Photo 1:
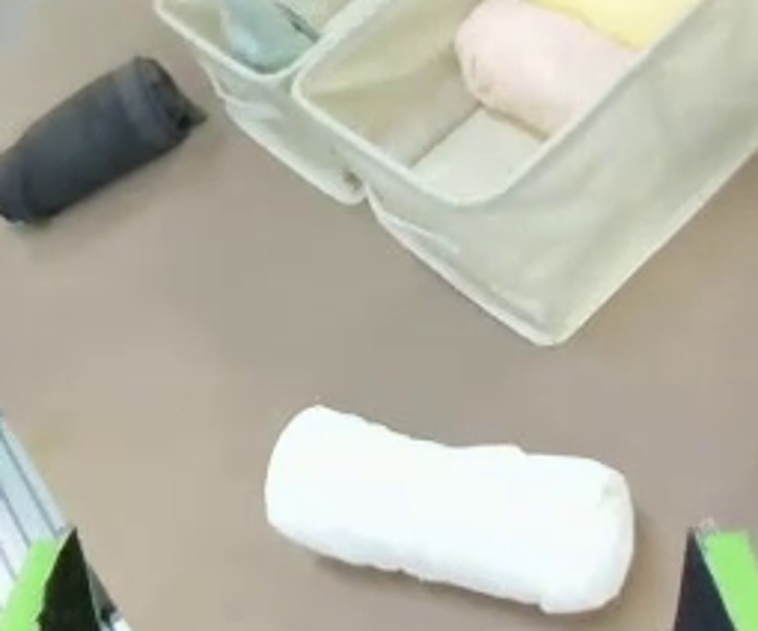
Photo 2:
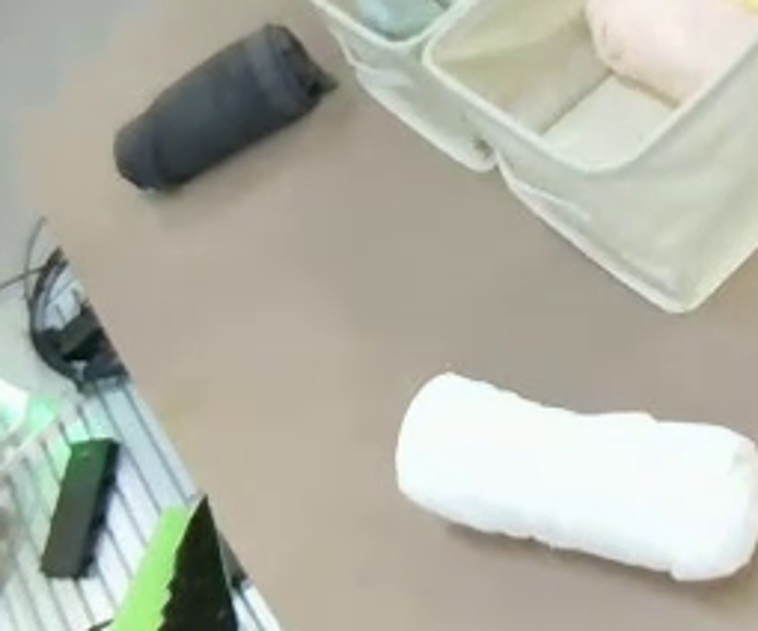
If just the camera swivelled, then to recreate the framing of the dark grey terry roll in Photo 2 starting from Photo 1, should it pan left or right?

left

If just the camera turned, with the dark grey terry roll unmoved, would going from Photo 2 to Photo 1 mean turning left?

no

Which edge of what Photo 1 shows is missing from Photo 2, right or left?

right

